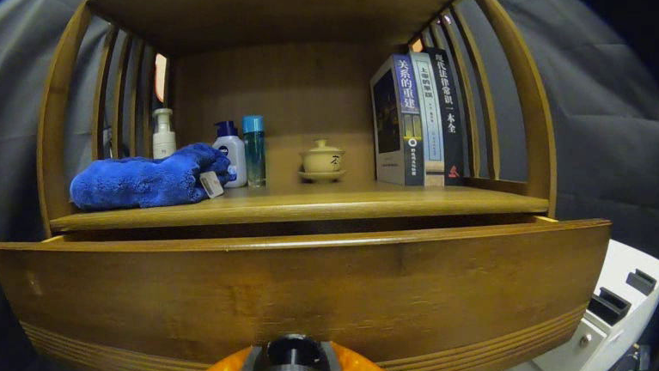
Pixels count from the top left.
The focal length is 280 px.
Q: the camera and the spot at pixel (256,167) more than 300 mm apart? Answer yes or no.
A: Yes
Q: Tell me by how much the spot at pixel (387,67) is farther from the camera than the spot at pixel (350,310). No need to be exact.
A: The spot at pixel (387,67) is farther by 298 mm.
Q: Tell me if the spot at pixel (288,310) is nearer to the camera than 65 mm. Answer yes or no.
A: No
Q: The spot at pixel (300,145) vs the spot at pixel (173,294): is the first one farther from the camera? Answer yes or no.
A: Yes
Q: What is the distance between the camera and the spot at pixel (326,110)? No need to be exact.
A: 573 mm.
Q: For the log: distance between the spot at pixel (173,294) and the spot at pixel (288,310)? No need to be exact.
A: ~68 mm
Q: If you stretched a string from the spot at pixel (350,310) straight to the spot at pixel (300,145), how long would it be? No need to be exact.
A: It comes to 470 mm.
